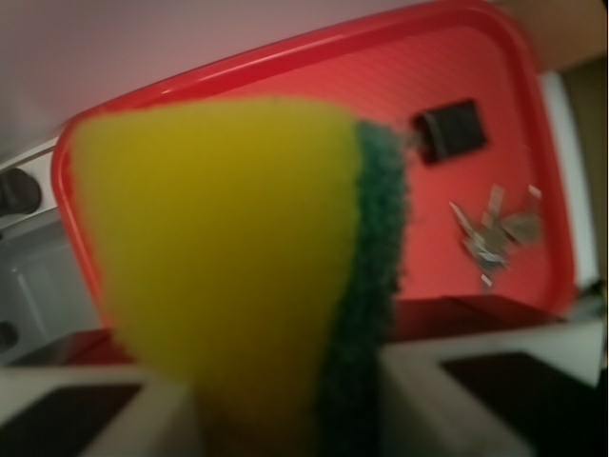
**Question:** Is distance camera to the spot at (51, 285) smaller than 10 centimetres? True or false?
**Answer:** false

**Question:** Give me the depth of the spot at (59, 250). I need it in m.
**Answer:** approx. 0.277 metres

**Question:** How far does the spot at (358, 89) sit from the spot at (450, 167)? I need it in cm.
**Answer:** approx. 10.0 centimetres

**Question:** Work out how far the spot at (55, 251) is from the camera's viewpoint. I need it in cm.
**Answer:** approx. 27.7 centimetres

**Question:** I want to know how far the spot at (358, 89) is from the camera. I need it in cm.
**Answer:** approx. 24.8 centimetres

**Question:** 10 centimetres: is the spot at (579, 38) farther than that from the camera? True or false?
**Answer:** true

